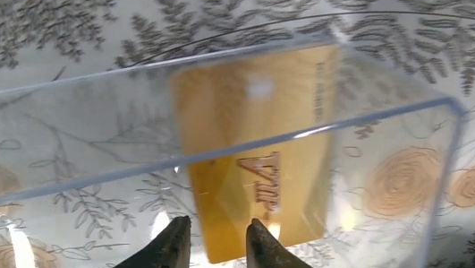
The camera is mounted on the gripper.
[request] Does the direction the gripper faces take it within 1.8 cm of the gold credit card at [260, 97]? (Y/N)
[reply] N
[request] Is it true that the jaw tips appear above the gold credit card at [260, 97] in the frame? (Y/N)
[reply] N
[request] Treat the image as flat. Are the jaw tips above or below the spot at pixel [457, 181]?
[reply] below
